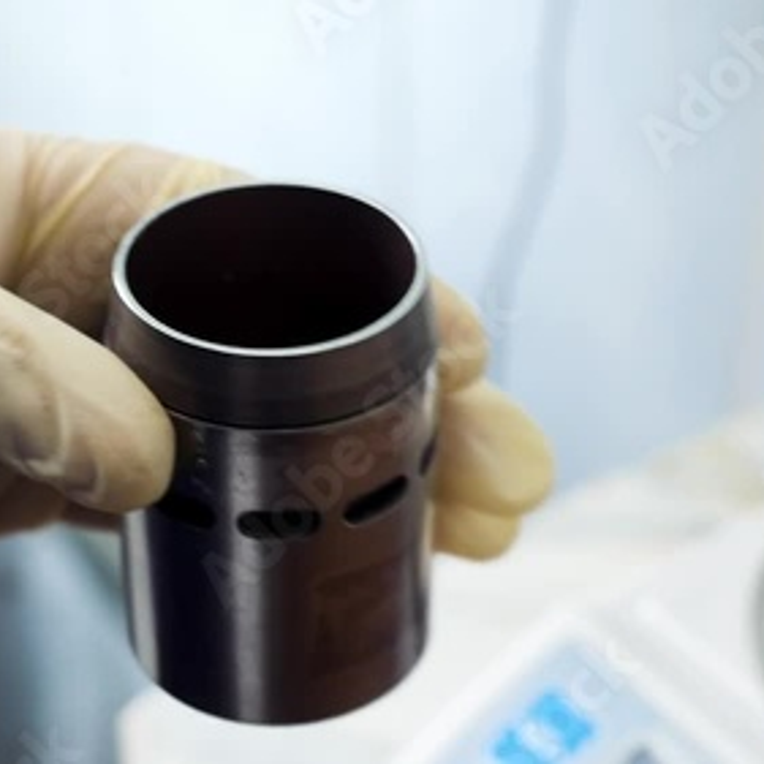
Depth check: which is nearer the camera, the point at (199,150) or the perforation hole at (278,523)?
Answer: the perforation hole at (278,523)
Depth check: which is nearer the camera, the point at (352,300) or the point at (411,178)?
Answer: the point at (352,300)
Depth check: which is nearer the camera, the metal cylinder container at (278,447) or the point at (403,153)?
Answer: the metal cylinder container at (278,447)
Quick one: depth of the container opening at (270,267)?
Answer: around 0.448 m
